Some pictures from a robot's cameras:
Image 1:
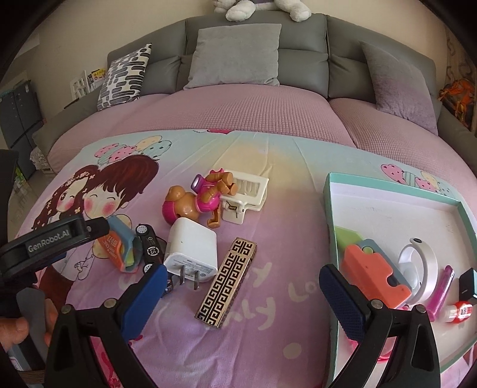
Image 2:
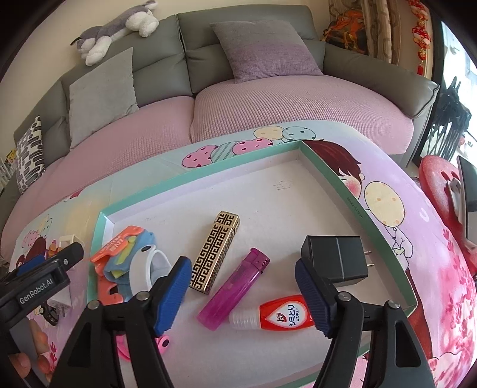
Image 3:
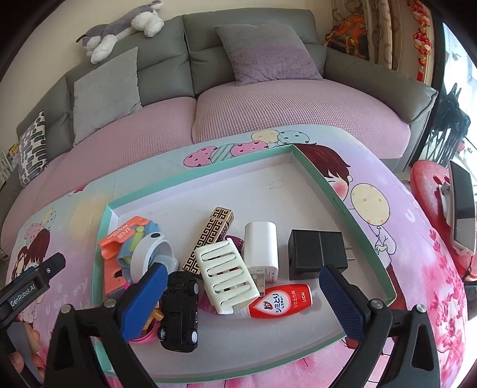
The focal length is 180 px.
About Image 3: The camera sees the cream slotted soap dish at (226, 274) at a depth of 11.9 cm.
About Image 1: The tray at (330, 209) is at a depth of 15.5 cm.
